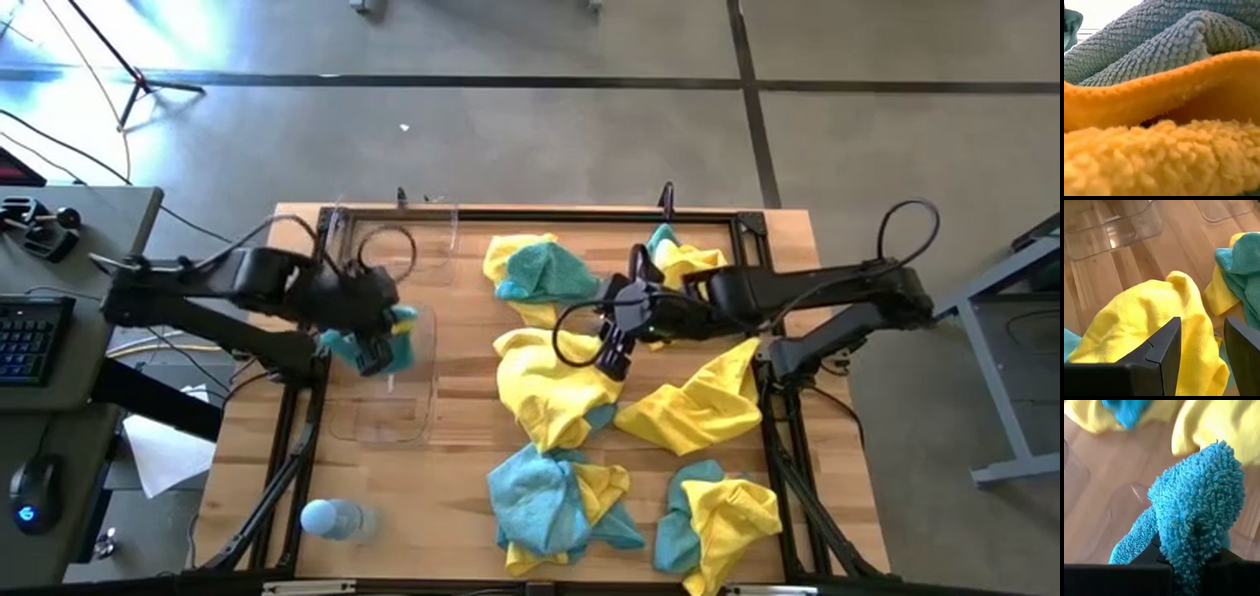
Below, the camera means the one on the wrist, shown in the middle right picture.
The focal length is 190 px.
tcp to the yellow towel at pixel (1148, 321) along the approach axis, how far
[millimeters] 161 millimeters
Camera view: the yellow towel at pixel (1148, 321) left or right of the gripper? left
